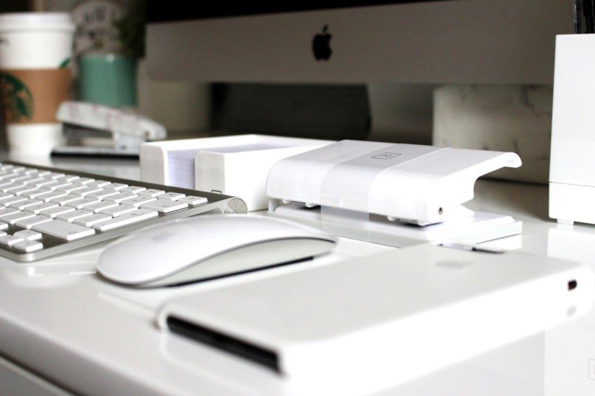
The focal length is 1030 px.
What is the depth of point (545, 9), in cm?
63.3
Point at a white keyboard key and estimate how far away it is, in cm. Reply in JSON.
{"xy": [126, 220], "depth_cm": 49.2}
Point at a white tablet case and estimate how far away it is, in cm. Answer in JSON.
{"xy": [385, 310], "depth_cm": 36.8}
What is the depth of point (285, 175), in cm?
54.5
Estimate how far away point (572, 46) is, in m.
0.542
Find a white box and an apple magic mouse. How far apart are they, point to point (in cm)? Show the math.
White box: pixel (221, 164), depth ≈ 57.2 cm
Apple magic mouse: pixel (208, 250), depth ≈ 42.2 cm
Difference across the image ≈ 4.0 cm
Depth difference = 57.2 - 42.2 = 15.0 cm
Distance = √(difference across the image² + depth difference²) = √(4.0² + 15.0²) = 15.5 cm
